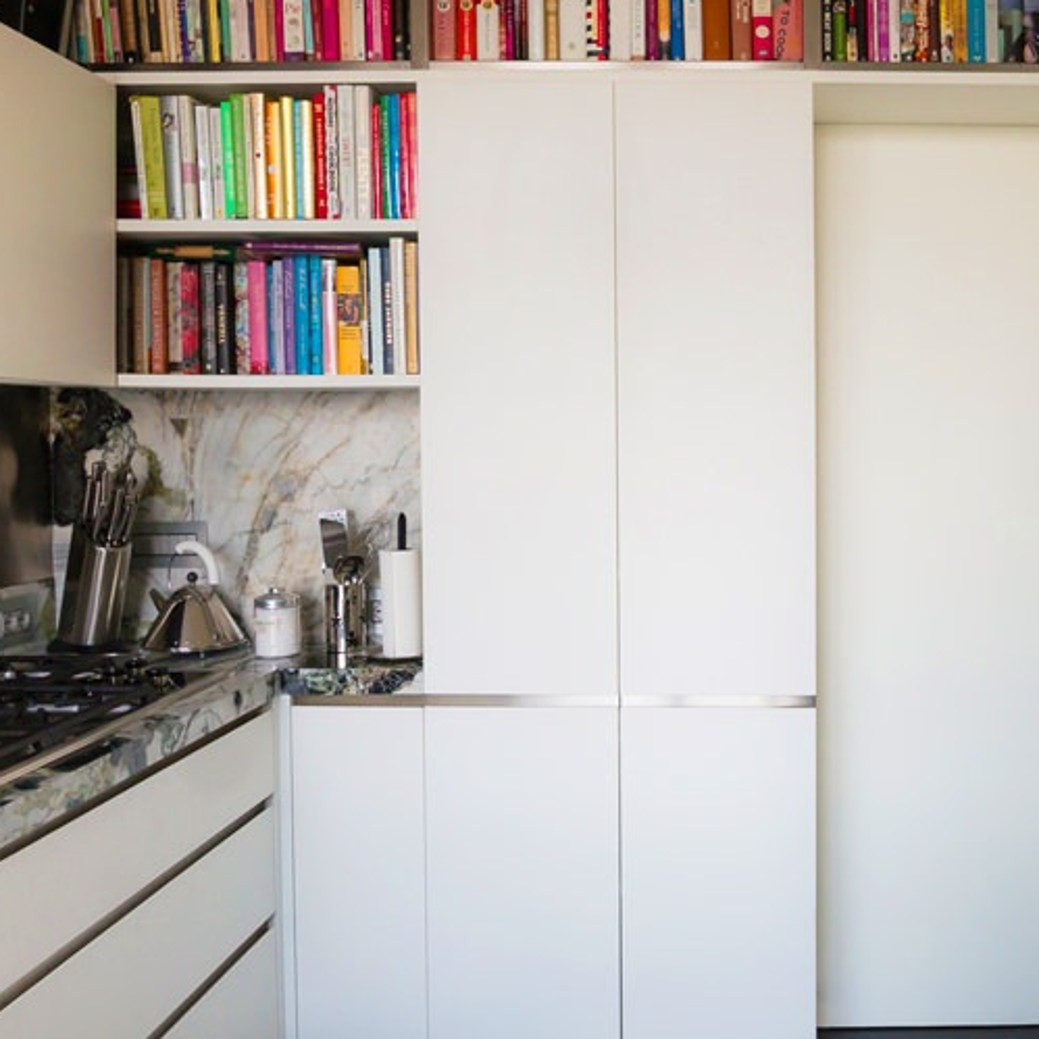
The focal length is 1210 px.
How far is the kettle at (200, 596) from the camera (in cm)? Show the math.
Endpoints: (195, 539), (195, 654)
Physical size ~ 25.0 cm
Size in the image = 654 - 539 = 115 px
Distance from the camera = focal length * physical size / size in the image = 1210 * 25.0 / 115 = 263.0 cm
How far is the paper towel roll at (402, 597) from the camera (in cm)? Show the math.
Endpoints: (399, 548), (399, 660)
Physical size ~ 24.1 cm
Size in the image = 660 - 548 = 112 px
Distance from the camera = focal length * physical size / size in the image = 1210 * 24.1 / 112 = 260.4 cm
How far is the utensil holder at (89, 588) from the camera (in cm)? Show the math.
Endpoints: (82, 527), (64, 646)
Physical size ~ 25.9 cm
Size in the image = sqrt((82 - 64)**2 + (646 - 527)**2) = 120 px
Distance from the camera = focal length * physical size / size in the image = 1210 * 25.9 / 120 = 261.2 cm
